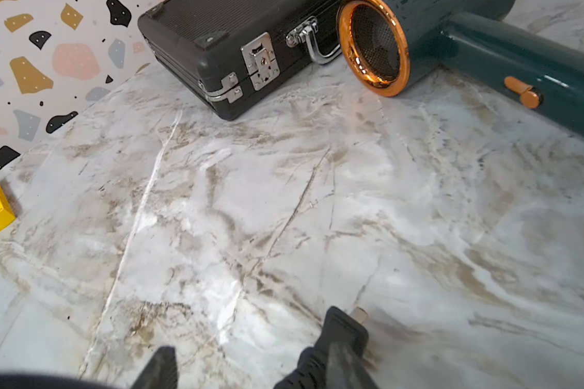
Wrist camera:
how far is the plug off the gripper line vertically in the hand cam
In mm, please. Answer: 36 mm down.
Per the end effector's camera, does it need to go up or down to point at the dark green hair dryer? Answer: Up.
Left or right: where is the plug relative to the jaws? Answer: Right.
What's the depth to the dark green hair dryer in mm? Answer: Approximately 222 mm.
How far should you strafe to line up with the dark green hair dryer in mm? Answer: 105 mm right.
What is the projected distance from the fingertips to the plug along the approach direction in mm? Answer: Approximately 19 mm.
